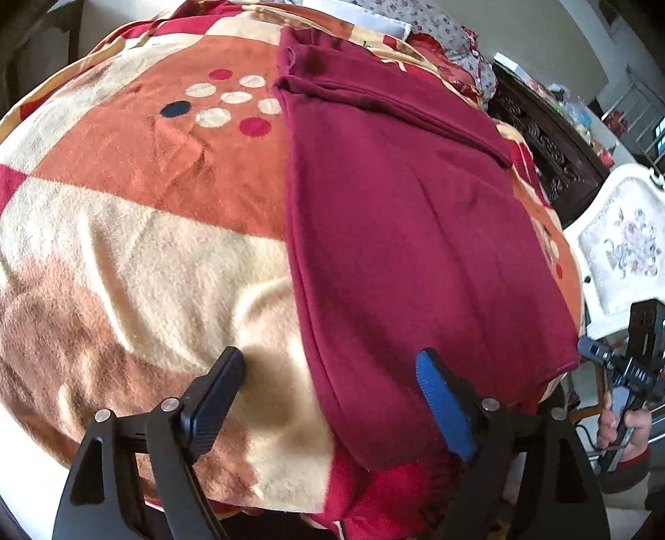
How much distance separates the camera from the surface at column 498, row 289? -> 18.2 cm
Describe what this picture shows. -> A maroon garment lies on a bed covered with an orange, cream and red patterned blanket, with black gripper jaws in the foreground and a hand holding another device at the right.
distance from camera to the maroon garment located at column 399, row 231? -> 17.2 cm
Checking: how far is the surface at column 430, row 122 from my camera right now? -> 28.2 cm
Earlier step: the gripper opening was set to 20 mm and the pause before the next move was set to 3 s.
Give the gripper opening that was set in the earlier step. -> 20 mm
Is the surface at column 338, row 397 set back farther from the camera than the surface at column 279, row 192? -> no
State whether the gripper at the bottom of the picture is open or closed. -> The gripper is open.
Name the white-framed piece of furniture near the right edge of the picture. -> A chair with a floral back
